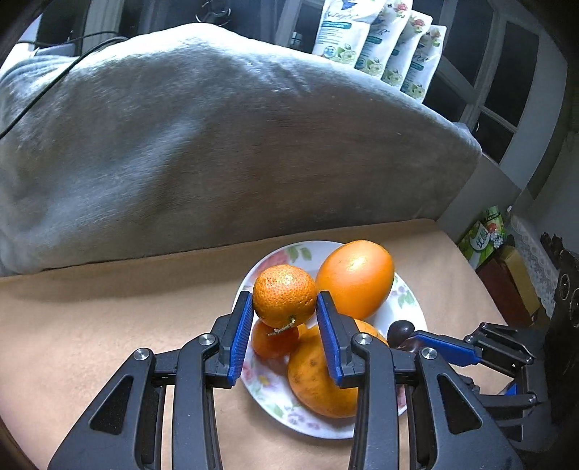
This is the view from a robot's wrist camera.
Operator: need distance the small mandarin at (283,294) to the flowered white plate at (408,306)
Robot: Roughly 15.6 centimetres.
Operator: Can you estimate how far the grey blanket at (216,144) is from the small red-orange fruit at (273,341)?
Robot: Around 12.8 centimetres.
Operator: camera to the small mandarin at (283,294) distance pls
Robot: Estimated at 10.8 centimetres.
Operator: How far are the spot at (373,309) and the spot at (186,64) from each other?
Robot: 21.5 centimetres or so.
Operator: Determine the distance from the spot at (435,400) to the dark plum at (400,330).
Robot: Roughly 13.4 centimetres in a straight line.
